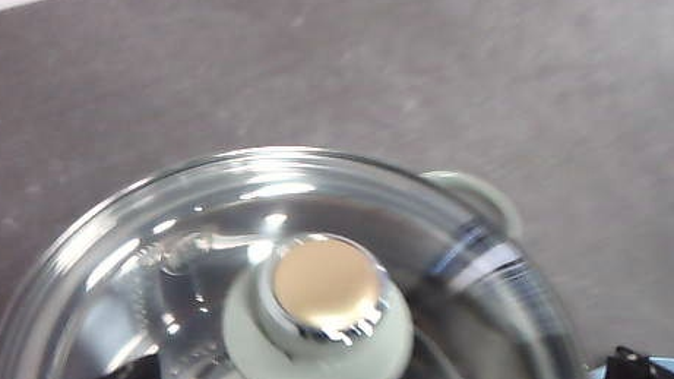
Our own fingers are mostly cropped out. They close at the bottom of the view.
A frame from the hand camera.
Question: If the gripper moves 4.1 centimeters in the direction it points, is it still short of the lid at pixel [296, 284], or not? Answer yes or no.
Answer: Yes

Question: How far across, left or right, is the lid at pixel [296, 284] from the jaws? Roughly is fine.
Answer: Left 3 centimeters

